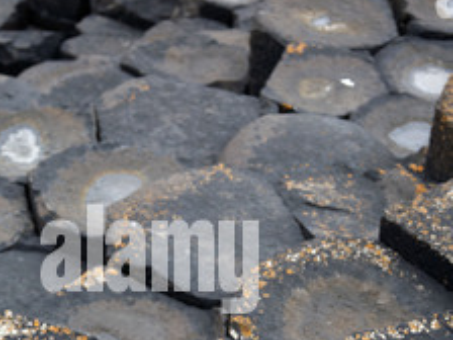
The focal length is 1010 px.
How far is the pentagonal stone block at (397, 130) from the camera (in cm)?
365.2
